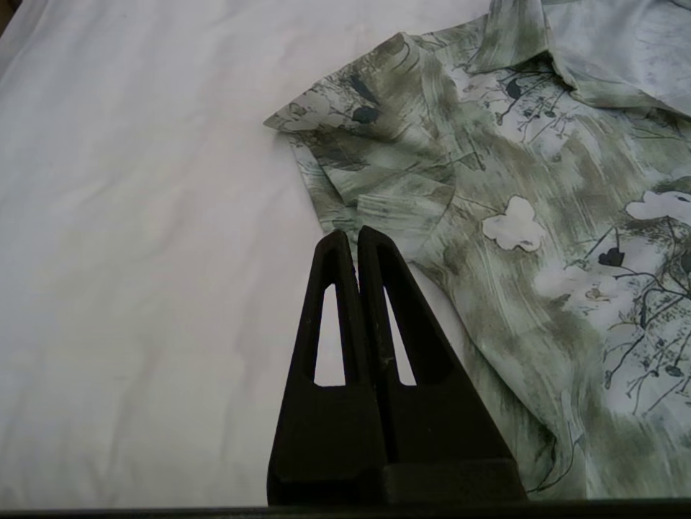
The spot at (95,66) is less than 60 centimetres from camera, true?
yes
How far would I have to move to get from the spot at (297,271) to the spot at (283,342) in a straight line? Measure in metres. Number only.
0.050
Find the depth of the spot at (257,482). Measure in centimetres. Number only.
24.5
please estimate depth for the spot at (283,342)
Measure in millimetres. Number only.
286
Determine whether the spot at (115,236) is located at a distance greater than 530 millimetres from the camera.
no
